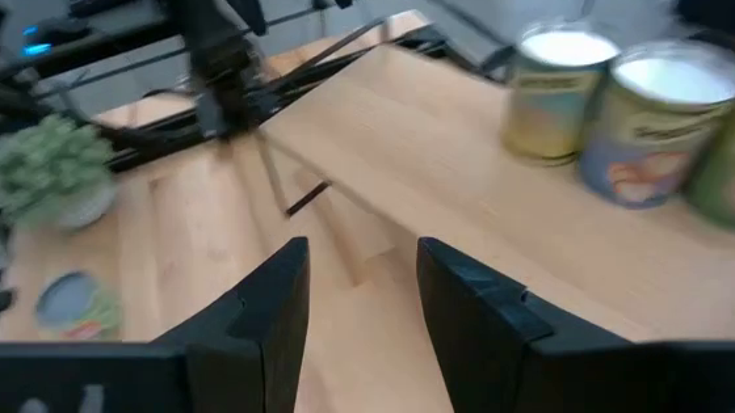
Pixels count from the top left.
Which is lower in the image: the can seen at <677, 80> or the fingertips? the fingertips
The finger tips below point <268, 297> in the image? no
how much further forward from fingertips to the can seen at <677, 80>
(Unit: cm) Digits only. 17.3
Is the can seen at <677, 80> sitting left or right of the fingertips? right
